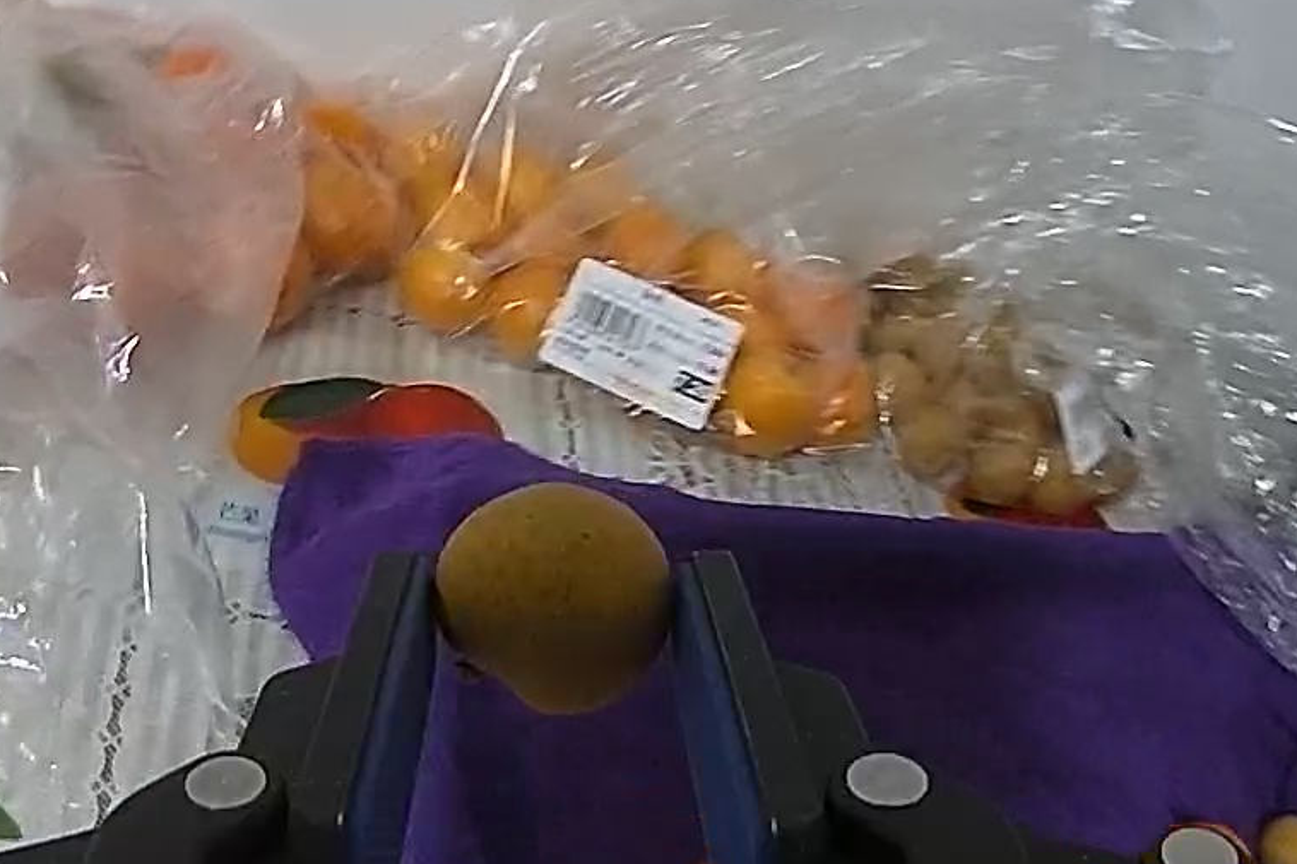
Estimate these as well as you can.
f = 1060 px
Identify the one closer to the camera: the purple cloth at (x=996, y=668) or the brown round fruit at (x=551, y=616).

The brown round fruit

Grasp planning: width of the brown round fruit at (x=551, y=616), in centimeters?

Roughly 2.7 cm

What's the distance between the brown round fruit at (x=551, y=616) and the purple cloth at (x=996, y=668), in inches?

Roughly 9.8 in

